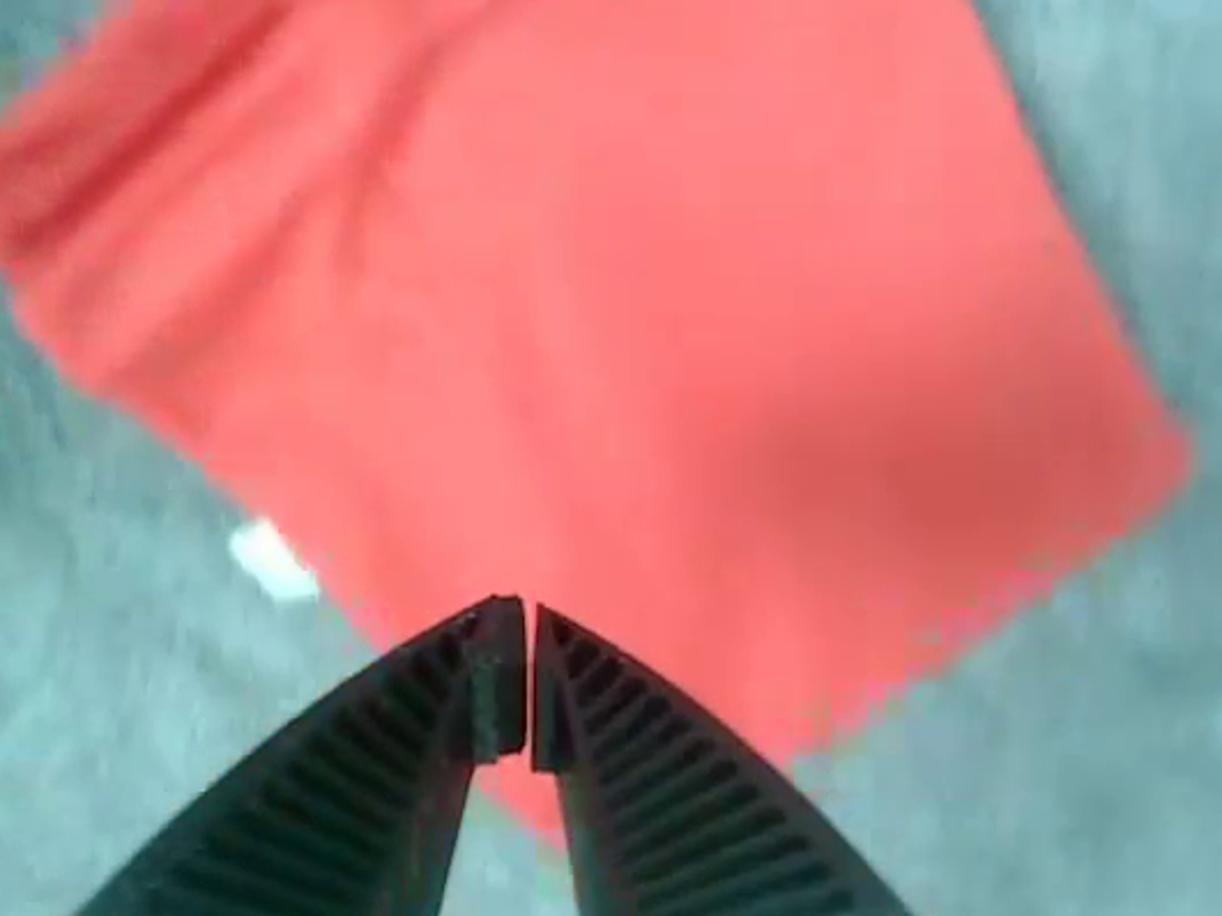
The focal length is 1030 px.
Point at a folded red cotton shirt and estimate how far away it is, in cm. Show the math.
Location: (597, 300)
Edge pixels: (268, 519), (969, 0)
Span in the image = sqrt((969 - 268)**2 + (519 - 0)**2) = 872 px
True span ~ 15.9 cm
Depth = focal length * true span / span in the image = 1030 * 15.9 / 872 = 18.8 cm
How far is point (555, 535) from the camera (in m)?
0.210
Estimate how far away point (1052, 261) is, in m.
0.192
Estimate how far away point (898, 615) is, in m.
0.219
